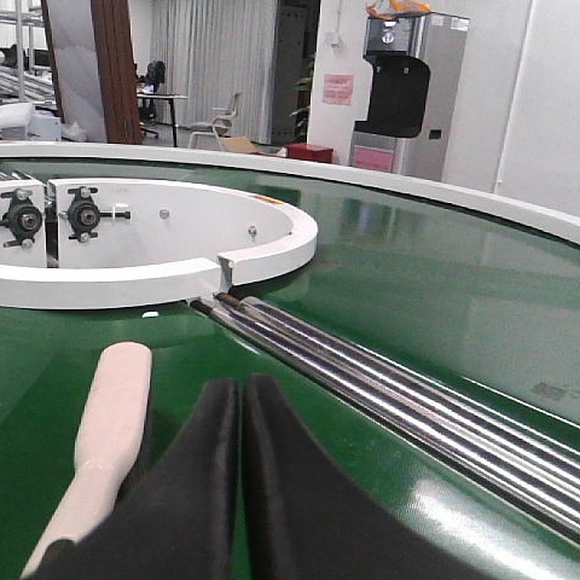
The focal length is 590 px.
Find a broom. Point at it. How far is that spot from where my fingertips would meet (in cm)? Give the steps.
Where the fingertips would meet: pixel (237, 417), depth: about 12.0 cm
Broom: pixel (114, 417), depth: about 34.9 cm
Ahead = object depth - fingertip depth = 34.9 - 12.0 = 22.9 cm
Right of the fingertips: about -7.2 cm
Down from the fingertips: about 5.7 cm
Distance = sqrt(ahead^2 + right^2 + down^2) = sqrt(22.9^2 + (-7.2)^2 + 5.7^2) = 24.7 cm
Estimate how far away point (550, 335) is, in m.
0.663
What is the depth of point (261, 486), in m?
0.084
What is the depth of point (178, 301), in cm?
67.7
